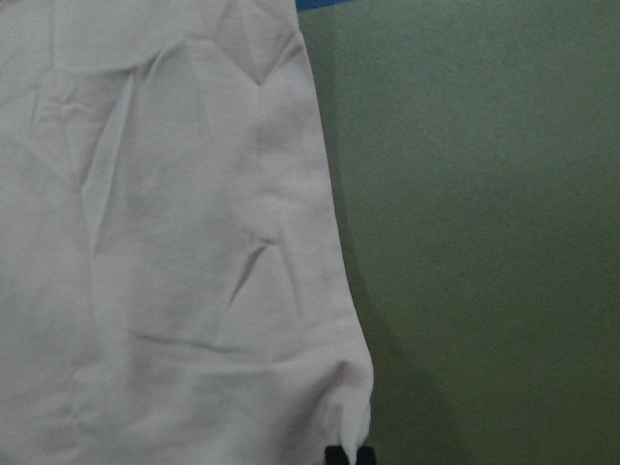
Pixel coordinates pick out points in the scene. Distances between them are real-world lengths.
Prompt: How far is the spot at pixel x=92, y=28 from the spot at pixel x=537, y=243?
Response: ~20.2cm

Prompt: What depth does the camera see the spot at pixel x=441, y=305 at?
Response: ~16.5cm

Prompt: For this image, determine the depth of the spot at pixel x=60, y=336.
Response: ~18.5cm

